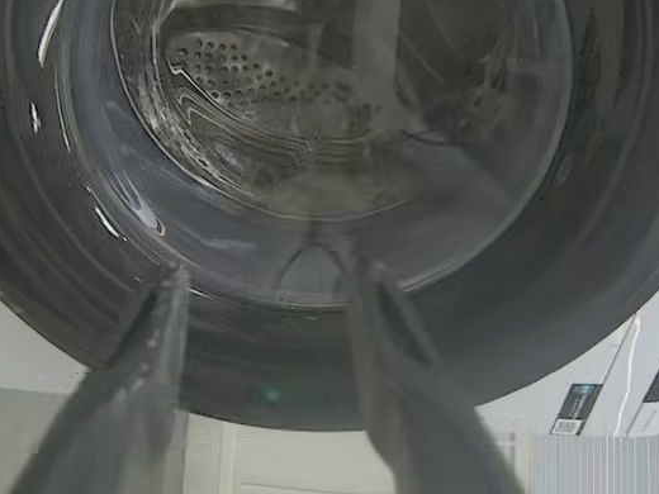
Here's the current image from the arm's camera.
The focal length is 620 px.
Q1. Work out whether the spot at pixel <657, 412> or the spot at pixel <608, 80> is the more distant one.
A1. spot at pixel <657, 412>

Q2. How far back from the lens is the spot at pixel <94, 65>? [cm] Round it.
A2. 39

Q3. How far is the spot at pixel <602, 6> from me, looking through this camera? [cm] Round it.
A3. 33

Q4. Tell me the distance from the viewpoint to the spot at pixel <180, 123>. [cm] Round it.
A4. 44

